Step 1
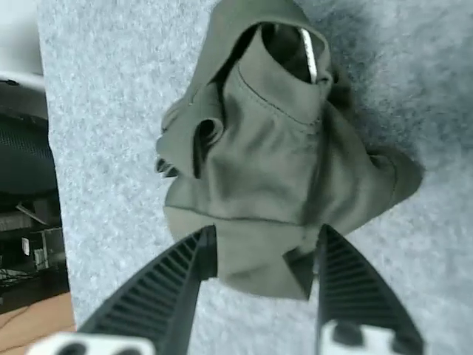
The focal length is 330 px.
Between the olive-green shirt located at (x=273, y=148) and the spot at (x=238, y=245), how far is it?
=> 5.4 cm
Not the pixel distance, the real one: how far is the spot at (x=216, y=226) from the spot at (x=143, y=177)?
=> 14.1 cm
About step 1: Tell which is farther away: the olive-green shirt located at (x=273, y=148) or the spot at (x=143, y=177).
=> the spot at (x=143, y=177)
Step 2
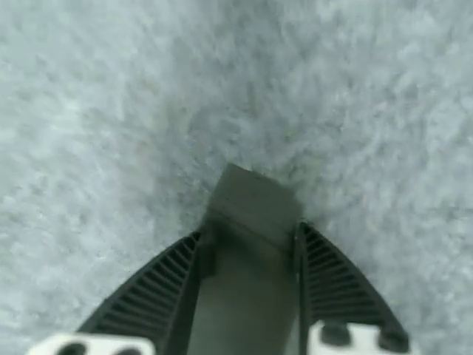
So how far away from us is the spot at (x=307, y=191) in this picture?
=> 13.4 cm
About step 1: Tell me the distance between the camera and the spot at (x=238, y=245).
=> 17.6 cm
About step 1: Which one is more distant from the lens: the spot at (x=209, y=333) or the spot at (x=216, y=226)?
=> the spot at (x=209, y=333)
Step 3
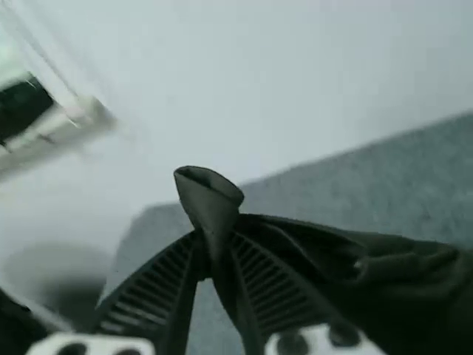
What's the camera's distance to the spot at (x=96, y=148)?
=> 62.6 cm
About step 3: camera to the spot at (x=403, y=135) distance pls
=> 54.0 cm
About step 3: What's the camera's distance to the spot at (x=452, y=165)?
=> 45.5 cm
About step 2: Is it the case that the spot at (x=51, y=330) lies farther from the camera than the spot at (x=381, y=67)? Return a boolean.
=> true
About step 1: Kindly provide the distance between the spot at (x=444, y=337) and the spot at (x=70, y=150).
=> 36.8 cm
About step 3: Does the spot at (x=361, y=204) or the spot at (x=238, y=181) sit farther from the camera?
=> the spot at (x=238, y=181)
